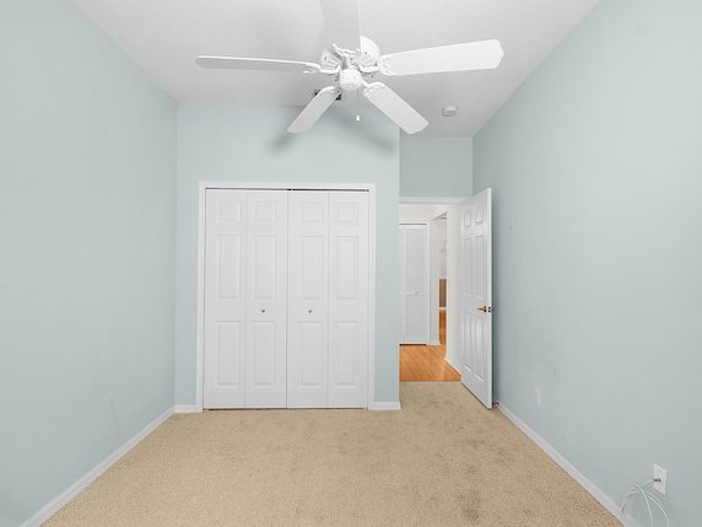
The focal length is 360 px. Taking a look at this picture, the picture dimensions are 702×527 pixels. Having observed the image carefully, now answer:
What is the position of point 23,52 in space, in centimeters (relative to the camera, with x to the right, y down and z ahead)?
(-155, -100, 176)

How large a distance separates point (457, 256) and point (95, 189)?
388 centimetres

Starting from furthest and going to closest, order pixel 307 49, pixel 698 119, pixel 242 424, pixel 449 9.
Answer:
pixel 242 424, pixel 307 49, pixel 449 9, pixel 698 119

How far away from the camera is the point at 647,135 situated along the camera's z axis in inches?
64.6

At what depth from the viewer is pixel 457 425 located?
2882mm

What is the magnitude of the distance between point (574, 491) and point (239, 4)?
3340 millimetres

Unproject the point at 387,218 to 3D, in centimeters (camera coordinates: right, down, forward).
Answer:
(34, -42, 328)

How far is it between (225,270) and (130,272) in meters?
0.83

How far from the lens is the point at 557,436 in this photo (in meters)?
2.33

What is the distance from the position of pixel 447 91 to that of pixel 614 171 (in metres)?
1.56

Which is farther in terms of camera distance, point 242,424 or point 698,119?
point 242,424

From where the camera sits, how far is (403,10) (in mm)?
2019

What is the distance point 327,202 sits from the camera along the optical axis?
10.9 ft

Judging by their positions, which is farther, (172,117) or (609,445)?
(172,117)

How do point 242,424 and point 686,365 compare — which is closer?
point 686,365

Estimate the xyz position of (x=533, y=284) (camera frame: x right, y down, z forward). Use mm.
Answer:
(1394, 158, 2696)

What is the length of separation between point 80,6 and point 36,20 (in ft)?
1.28

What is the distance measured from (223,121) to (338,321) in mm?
2085

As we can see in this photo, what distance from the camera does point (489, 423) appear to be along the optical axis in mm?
2932

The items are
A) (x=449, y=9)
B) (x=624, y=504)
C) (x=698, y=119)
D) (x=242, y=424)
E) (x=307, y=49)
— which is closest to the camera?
(x=698, y=119)

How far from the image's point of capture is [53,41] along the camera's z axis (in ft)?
6.35

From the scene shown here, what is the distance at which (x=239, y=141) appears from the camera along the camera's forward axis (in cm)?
329

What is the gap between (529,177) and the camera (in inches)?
108
